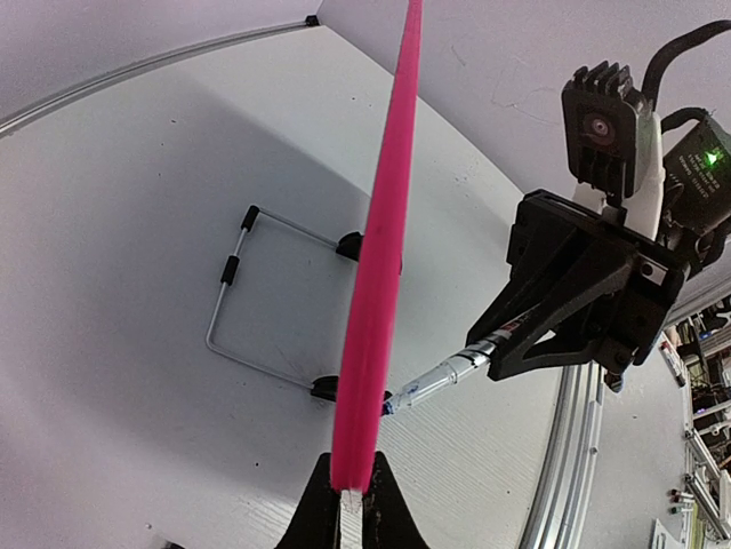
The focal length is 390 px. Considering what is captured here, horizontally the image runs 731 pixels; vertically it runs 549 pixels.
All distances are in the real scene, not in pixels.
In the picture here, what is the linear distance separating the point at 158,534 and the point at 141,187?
0.305 m

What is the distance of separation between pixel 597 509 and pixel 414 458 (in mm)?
334

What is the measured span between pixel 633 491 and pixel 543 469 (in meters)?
0.260

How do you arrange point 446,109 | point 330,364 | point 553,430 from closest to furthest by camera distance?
point 330,364 < point 553,430 < point 446,109

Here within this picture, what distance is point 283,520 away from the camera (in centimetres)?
25.3

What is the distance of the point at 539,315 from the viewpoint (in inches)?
5.66

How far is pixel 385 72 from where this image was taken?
70.0cm

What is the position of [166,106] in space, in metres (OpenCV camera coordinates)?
(-0.226, -0.191, 0.399)

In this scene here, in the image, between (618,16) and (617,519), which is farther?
(618,16)

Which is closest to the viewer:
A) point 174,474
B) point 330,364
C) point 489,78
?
point 174,474

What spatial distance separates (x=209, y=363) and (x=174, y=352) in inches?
1.18

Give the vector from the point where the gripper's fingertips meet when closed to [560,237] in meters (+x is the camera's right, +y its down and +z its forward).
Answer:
(0.096, -0.066, 0.072)

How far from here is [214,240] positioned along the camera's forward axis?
34.8 cm

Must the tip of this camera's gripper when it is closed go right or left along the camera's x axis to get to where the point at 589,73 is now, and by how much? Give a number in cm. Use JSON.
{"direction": "right", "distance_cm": 8.8}

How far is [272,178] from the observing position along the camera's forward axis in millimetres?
421

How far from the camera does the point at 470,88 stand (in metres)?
0.678

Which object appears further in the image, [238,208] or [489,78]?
[489,78]

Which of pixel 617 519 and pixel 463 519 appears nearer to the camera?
pixel 463 519

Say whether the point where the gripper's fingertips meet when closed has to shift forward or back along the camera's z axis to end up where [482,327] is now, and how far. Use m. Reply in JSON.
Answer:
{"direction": "forward", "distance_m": 0.057}

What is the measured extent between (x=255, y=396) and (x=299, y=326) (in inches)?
3.08

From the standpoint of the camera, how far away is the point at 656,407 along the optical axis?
60.5cm

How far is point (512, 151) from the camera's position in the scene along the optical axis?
70.7cm

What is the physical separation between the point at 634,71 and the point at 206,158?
695 millimetres

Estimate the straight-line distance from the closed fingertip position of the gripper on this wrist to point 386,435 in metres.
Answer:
0.260

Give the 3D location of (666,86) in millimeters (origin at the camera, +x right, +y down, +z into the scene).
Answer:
(544, -317, 478)

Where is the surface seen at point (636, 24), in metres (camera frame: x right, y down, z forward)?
(0.476, -0.411, 0.448)

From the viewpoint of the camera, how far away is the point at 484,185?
64.8 centimetres
